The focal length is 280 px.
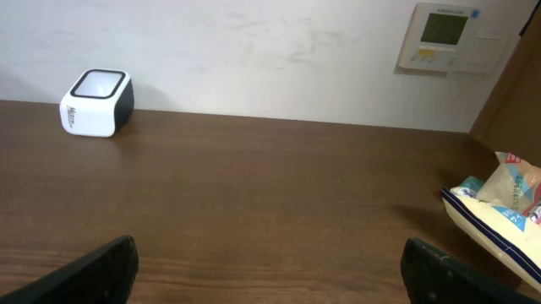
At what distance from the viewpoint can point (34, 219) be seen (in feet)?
1.02

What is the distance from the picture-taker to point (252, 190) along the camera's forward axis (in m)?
0.40

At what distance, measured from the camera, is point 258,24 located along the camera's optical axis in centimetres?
53.5

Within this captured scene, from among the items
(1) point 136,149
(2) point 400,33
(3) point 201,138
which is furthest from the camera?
(2) point 400,33

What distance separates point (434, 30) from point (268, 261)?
0.55m

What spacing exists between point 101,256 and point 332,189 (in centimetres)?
37.2

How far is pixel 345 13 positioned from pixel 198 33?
0.29 metres

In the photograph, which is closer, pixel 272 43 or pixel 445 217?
pixel 445 217

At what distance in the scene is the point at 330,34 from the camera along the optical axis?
0.55 m

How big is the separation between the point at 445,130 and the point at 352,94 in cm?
26.7

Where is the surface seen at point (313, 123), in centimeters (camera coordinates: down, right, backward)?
(-6.2, 10.3, -62.9)

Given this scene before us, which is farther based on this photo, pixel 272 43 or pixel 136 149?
pixel 272 43

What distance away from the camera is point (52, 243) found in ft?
0.93

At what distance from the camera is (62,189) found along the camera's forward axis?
1.173 feet

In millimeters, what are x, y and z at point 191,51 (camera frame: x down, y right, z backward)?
(-201, -155, -553)

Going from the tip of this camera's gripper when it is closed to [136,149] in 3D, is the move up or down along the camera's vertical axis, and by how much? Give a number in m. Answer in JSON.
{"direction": "up", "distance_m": 0.037}

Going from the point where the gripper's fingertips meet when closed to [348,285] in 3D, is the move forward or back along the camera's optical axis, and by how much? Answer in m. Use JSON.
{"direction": "forward", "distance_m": 0.182}

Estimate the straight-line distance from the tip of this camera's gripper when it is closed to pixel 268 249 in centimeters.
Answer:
22.5

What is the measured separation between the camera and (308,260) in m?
0.30

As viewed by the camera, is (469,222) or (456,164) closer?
(469,222)

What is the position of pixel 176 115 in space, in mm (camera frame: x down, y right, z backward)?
(-78, -200, -596)

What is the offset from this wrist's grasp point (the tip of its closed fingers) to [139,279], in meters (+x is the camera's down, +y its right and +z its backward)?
(0.088, -0.122, -0.164)

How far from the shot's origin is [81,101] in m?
0.46

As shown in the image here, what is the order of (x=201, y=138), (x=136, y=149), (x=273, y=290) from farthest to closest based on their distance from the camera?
(x=201, y=138) → (x=136, y=149) → (x=273, y=290)

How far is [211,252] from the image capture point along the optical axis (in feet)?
0.97

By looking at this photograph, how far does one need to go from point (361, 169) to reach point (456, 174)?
0.18 metres

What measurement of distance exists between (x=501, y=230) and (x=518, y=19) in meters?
0.51
